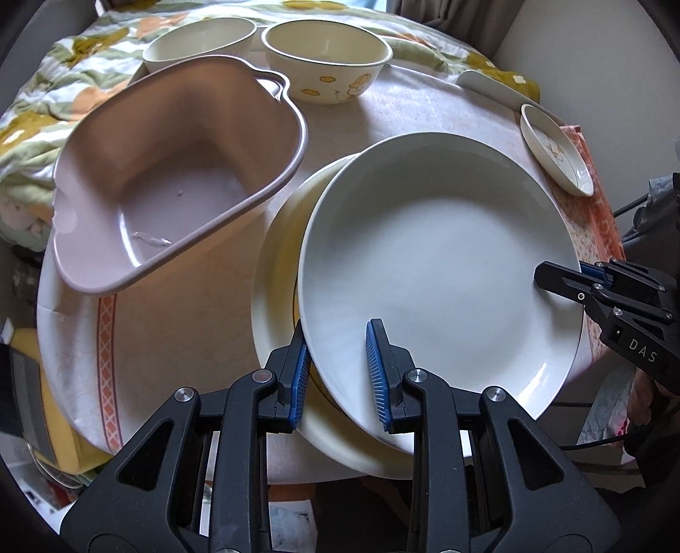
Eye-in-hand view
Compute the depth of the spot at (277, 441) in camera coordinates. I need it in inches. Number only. 4.8
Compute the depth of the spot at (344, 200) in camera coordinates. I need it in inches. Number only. 5.1
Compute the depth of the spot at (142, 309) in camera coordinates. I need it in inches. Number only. 5.1
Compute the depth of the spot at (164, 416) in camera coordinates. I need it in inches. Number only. 2.0
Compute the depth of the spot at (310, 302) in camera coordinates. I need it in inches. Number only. 4.4
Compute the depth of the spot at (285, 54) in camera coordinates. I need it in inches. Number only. 5.9
